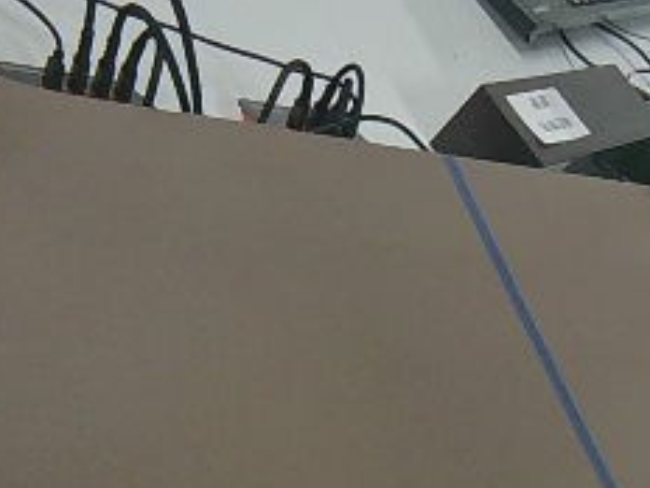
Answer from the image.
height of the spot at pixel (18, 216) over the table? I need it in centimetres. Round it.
0 cm.

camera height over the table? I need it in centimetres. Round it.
42 cm.

